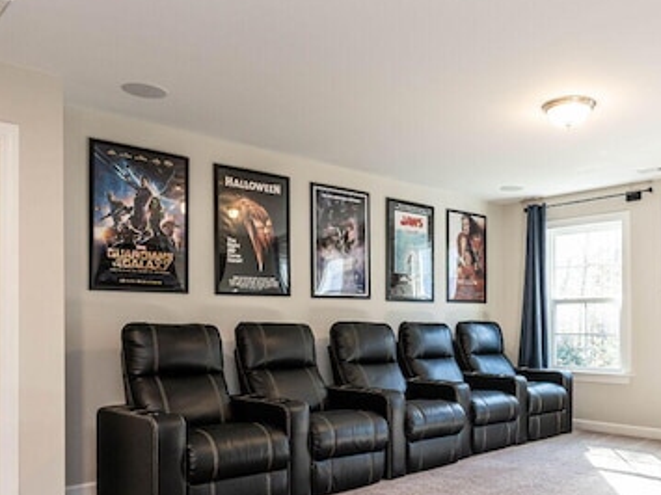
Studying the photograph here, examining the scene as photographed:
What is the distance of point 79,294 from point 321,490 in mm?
1940

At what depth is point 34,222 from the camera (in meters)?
3.58

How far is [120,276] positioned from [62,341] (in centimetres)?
79

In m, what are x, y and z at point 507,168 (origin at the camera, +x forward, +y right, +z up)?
(5.40, 1.56, 0.69)

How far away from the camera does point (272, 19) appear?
116 inches

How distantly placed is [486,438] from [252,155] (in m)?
2.92

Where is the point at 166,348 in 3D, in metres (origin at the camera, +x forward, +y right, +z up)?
(4.02, -0.99, -0.64)

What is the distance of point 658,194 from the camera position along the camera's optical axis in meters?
5.54

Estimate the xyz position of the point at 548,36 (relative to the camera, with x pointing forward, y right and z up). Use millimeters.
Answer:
(2905, 1030, 991)

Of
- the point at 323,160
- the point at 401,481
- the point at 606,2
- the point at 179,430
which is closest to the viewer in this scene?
the point at 606,2

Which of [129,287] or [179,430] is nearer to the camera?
[179,430]

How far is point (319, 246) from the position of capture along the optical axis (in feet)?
17.5

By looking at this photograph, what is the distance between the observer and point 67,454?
159 inches

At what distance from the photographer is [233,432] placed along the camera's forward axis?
11.4 ft

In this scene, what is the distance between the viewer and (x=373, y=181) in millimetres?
5805

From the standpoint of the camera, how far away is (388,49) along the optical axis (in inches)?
124

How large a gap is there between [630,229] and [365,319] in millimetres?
2715

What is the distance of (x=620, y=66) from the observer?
3.17m

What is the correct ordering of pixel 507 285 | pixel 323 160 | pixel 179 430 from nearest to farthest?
pixel 179 430 < pixel 323 160 < pixel 507 285

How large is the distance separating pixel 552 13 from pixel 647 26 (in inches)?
18.5

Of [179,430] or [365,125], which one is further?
[365,125]

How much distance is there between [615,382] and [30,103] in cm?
521

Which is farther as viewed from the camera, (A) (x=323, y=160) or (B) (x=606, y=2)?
(A) (x=323, y=160)
